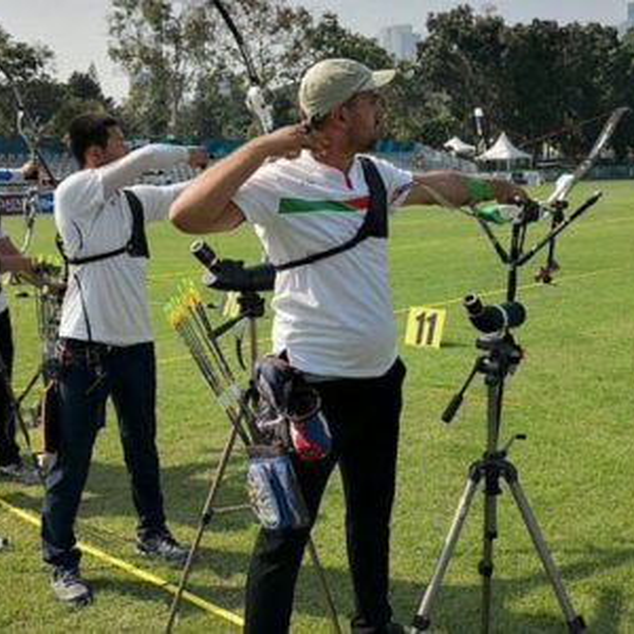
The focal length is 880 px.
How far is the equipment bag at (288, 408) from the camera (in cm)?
300.2
